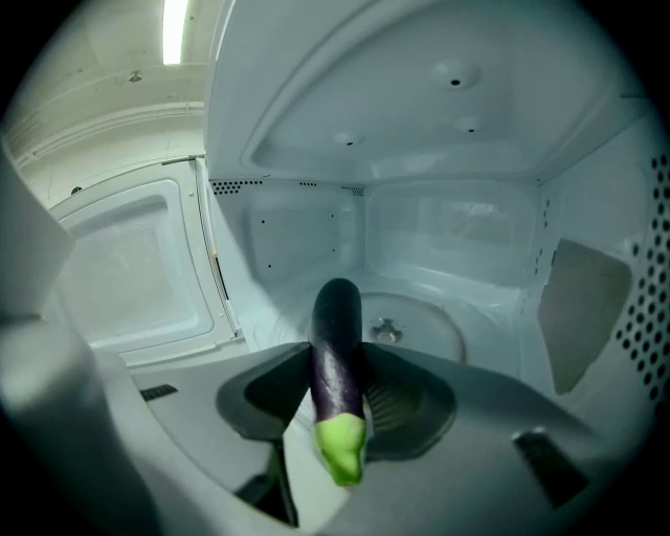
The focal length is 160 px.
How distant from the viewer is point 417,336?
150 mm

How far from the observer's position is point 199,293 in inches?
6.26

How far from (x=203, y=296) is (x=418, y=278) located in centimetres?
32.9

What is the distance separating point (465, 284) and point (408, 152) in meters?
0.209

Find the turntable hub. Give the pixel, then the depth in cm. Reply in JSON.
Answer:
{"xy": [384, 333], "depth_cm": 15.8}

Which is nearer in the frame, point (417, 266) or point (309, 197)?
point (309, 197)

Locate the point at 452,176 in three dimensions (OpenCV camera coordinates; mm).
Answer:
(169, -129, 178)

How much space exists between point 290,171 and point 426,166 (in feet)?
0.594

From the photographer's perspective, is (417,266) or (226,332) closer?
(226,332)

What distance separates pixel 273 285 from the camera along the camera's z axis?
0.218 meters

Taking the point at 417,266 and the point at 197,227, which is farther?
the point at 417,266

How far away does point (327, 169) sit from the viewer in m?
0.188

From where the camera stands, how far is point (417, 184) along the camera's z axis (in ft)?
0.741

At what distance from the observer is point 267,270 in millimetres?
207

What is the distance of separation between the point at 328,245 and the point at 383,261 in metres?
0.116

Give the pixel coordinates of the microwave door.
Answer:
[126,262]

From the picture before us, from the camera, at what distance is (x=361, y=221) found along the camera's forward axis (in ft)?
1.003

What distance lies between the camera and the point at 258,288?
0.657ft

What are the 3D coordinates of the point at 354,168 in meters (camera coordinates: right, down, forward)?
(0.027, -0.140, 0.203)
